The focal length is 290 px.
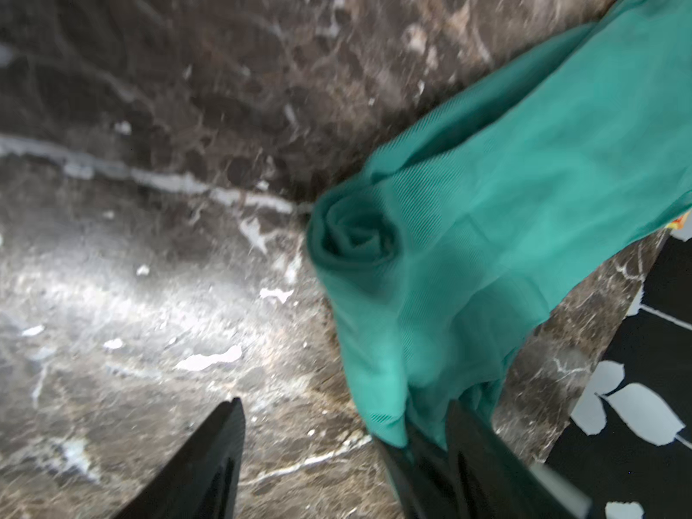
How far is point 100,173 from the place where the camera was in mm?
111

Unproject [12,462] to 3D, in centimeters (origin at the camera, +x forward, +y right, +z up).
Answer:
(12.6, -13.9, -7.9)

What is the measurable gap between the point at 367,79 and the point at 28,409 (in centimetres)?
20.4

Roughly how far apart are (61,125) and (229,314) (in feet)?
0.308

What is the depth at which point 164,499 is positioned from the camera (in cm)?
6.3

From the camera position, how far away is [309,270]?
0.546 ft

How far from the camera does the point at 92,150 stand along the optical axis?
0.108m

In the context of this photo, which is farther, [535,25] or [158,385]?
[535,25]

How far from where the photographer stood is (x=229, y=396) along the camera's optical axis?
16.7 cm

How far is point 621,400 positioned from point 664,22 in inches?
21.85

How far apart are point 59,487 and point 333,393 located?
0.140 meters

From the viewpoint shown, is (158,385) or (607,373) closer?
(158,385)

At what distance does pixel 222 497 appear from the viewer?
87mm

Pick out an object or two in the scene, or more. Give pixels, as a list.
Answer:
- small roll (355,238)

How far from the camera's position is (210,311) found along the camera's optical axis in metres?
0.147

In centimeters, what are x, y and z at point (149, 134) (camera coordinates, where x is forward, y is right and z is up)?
(11.4, -7.6, 4.6)

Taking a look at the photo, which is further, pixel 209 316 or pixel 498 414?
pixel 498 414

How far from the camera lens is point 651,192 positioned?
0.936ft
